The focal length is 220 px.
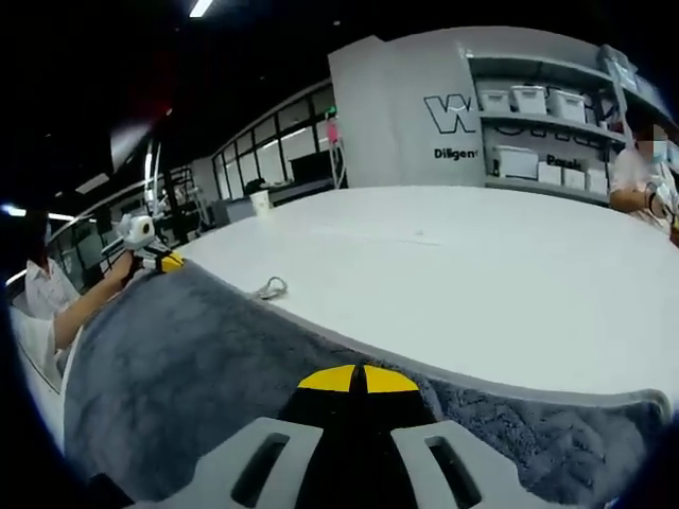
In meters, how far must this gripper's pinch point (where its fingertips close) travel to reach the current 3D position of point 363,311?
0.056

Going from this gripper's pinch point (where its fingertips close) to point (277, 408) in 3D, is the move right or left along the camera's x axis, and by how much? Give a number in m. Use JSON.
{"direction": "left", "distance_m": 0.053}

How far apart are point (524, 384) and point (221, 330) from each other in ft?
0.753

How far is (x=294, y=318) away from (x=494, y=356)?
152mm

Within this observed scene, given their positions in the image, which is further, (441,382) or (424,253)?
(424,253)

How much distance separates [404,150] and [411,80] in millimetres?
920

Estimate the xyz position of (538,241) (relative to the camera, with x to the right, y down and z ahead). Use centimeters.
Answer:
(26.8, -3.5, 24.2)

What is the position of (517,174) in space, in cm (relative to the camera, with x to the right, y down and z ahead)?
(147.0, -81.7, 149.5)

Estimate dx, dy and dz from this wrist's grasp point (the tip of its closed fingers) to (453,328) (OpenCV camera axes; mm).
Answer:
(60, -11, 16)

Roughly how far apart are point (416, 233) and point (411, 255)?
0.263 ft

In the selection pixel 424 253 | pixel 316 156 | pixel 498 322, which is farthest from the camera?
pixel 316 156

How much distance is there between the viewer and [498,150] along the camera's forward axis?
4.877ft

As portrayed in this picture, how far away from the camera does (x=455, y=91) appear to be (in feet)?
5.557

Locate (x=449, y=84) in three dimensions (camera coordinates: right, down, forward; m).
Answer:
(1.049, -1.983, 1.683)

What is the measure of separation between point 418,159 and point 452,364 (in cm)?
265.0

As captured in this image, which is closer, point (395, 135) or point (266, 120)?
point (395, 135)

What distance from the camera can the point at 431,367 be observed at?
0.377 feet

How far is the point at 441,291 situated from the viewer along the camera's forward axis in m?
0.187

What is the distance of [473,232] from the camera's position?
1.000 ft

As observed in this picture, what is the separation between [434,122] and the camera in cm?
201.7

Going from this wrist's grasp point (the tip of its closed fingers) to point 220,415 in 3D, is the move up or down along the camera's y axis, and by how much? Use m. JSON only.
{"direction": "down", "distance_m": 0.032}

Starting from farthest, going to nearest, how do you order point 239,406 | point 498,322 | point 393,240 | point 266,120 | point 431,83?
point 266,120, point 431,83, point 393,240, point 498,322, point 239,406

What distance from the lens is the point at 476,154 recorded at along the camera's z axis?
1928mm

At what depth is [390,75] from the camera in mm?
1881

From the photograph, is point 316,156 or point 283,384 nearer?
point 283,384

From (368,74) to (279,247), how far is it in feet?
9.107

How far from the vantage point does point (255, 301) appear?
21.0 cm
